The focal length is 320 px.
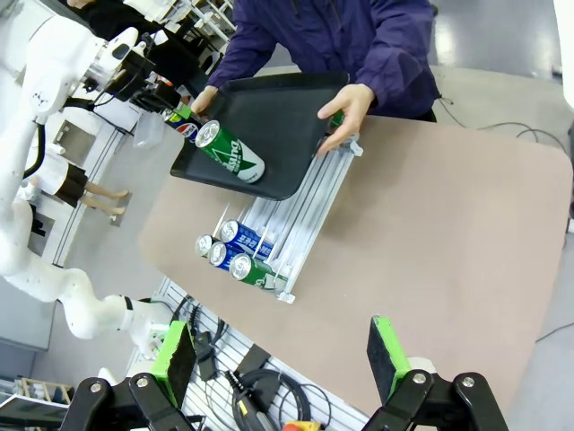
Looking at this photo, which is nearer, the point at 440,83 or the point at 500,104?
the point at 500,104

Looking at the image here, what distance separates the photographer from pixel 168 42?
201.5cm

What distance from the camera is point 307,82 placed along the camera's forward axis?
2.116ft

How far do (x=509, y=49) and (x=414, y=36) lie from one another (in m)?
1.581

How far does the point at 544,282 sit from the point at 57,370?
4631 mm

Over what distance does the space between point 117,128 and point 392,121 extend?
12.281ft

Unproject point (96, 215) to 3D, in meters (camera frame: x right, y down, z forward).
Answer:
(-2.358, -0.100, 3.564)

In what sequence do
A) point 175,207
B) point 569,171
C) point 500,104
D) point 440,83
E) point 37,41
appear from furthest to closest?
point 440,83 → point 500,104 → point 175,207 → point 569,171 → point 37,41

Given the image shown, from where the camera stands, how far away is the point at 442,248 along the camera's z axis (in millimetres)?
553

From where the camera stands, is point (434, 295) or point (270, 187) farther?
point (270, 187)

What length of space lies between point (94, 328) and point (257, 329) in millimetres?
493

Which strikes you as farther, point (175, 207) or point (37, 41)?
point (175, 207)

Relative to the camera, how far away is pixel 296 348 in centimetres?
63.7

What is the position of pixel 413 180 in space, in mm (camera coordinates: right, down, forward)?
(254, -86, 630)

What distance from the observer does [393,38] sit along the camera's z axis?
0.557 m

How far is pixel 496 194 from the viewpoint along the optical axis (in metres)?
0.524

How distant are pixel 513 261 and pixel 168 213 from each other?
3.264 ft

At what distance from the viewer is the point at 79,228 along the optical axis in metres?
3.795

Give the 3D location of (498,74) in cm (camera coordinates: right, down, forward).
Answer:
(121.1, -85.8, 147.4)

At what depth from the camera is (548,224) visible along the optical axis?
0.451 metres

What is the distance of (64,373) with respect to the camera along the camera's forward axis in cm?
298.4

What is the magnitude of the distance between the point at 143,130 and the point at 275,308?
3049 mm

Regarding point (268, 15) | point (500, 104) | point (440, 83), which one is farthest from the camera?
point (440, 83)
